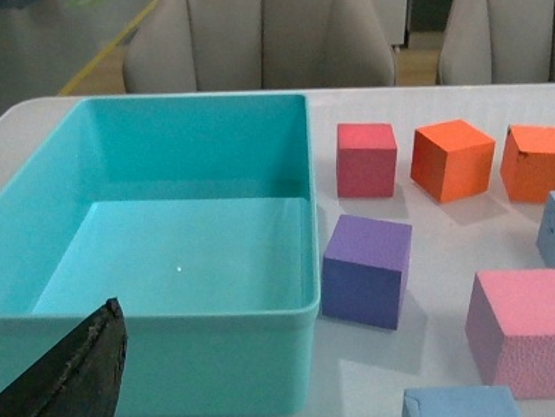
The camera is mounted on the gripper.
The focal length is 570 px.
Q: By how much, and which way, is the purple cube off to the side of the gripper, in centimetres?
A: 5 cm to the right.
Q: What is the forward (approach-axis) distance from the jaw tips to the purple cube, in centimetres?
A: Roughly 24 cm.
